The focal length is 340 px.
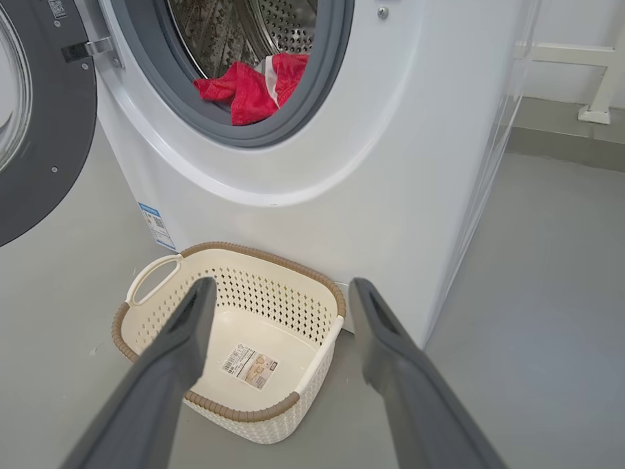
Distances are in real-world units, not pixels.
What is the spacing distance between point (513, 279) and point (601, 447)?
304mm

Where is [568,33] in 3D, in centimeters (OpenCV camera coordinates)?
(69.8, -54.9, 101.6)

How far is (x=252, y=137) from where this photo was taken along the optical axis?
442 mm

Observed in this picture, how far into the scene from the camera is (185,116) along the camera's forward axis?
0.49 metres

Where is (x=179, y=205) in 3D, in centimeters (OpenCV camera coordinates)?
(-24.2, -5.4, 59.5)

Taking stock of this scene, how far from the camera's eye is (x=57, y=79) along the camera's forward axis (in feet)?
1.42

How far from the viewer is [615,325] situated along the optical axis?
0.59 meters

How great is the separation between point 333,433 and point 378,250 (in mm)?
266

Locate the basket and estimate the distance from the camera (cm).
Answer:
(265, 259), 53.5 cm

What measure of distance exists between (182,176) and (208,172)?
5.0 centimetres

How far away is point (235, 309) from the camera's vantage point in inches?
24.29

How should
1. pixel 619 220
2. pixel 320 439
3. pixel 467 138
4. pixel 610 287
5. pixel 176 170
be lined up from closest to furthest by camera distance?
pixel 467 138, pixel 320 439, pixel 176 170, pixel 610 287, pixel 619 220

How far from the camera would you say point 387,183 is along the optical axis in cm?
36.0

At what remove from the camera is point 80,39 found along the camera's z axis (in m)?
0.44

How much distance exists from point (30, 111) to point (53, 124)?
3.2 cm

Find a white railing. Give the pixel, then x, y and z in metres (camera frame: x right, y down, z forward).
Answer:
(607, 63), at (0.768, -0.446, 0.969)

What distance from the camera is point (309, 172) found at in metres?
0.42

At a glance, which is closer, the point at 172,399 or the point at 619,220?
the point at 172,399

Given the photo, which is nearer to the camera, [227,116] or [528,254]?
[227,116]
